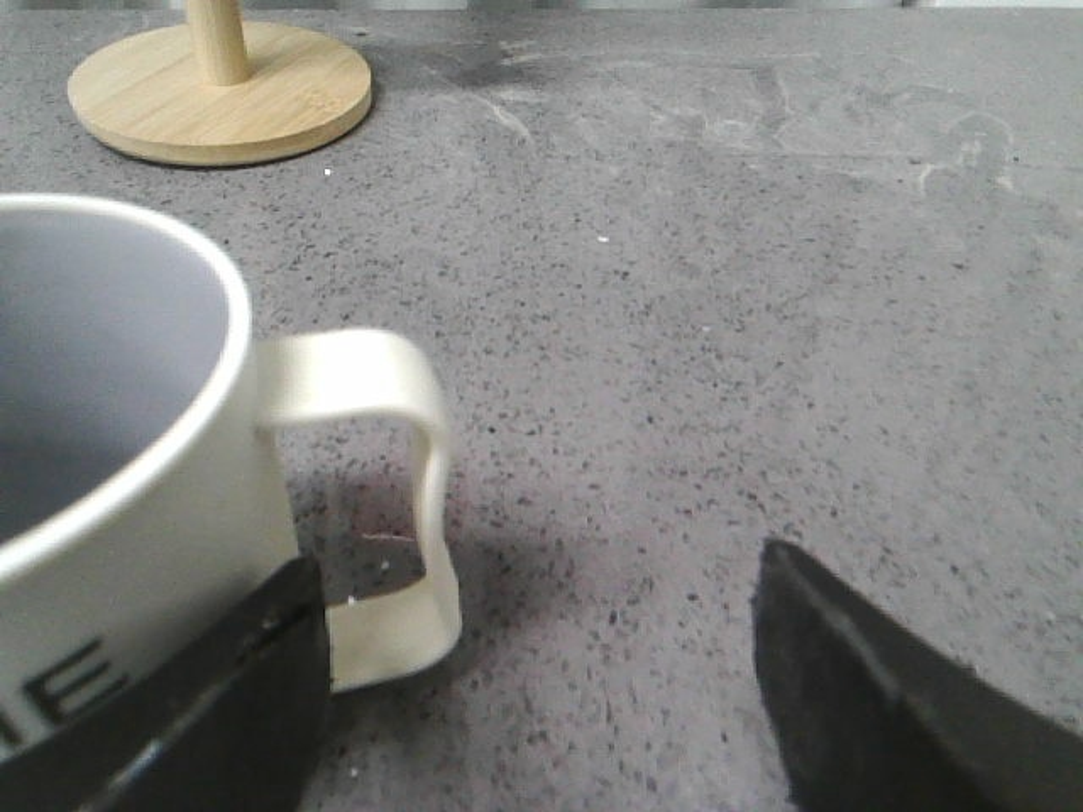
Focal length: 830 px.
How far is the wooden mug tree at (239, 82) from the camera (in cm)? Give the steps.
Actual span ≈ 12.4 cm
Edges: (70, 82), (369, 82)
Apparent span = 369 − 70 = 299 px
Distance from the camera = focal length × actual span / apparent span = 830 × 12.4 / 299 = 34.4 cm
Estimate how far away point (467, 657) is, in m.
0.178
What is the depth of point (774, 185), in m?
0.339
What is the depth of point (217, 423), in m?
0.098
